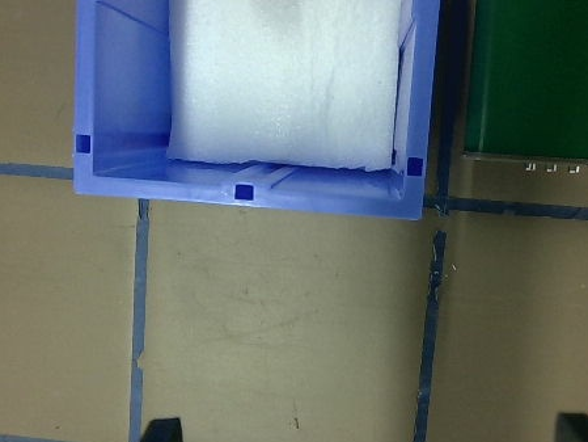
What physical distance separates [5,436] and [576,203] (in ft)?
1.69

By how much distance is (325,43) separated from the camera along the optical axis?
43.2 cm

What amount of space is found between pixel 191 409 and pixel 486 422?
0.24m

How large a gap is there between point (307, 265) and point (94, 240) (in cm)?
17.5

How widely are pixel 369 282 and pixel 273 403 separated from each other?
13.1 centimetres

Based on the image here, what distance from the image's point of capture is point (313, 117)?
1.444ft

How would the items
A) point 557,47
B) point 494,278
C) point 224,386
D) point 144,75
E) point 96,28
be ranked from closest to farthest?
point 96,28 → point 557,47 → point 144,75 → point 494,278 → point 224,386

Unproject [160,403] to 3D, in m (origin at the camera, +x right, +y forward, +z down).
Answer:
(-0.112, 0.519, 0.154)

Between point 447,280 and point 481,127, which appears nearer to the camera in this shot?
point 481,127

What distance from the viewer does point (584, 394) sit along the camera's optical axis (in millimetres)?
479

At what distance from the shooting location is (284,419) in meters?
0.51

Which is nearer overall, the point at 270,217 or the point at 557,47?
the point at 557,47

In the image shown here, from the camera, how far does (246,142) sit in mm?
447

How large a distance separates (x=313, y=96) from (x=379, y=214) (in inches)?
5.45

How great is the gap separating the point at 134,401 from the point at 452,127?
1.135ft

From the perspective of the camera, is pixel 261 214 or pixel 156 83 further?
pixel 261 214

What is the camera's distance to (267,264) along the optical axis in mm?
492

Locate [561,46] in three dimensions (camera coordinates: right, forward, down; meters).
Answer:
(0.169, 0.378, -0.111)

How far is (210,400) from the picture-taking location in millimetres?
514

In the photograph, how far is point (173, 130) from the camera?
17.83 inches

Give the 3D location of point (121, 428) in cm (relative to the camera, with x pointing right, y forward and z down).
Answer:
(-14.7, 52.6, 17.7)

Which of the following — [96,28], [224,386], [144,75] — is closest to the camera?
[96,28]

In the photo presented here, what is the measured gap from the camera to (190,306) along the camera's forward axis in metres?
0.50
